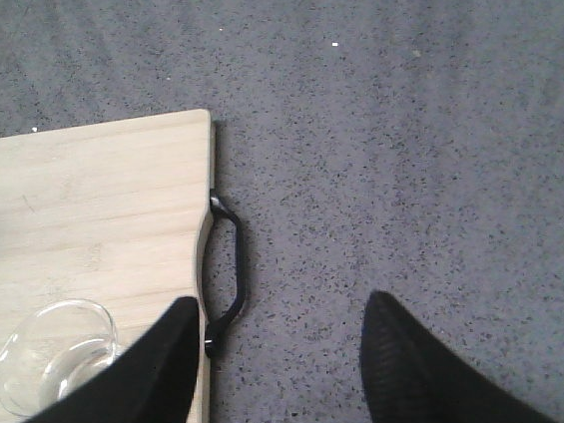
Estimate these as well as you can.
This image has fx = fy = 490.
Prompt: Assess if the spot at pixel (71, 282) is at a larger distance from the camera than the spot at pixel (10, 48). Yes or no?
Response: No.

Prompt: Does the spot at pixel (297, 70) sit beyond the 90 cm mark from the camera? Yes or no?
Response: No.

Prompt: If I'm looking through this camera, how far away is the spot at pixel (131, 60), in cm? A rough figure will do.
Response: 47 cm.

Prompt: What's nearer the camera in this picture, the spot at pixel (429, 254) or the spot at pixel (138, 375)?
Response: The spot at pixel (138, 375).

Prompt: How far from the camera would you say the spot at pixel (63, 412) is, in cm? A rough figure will do.
Response: 7 cm.

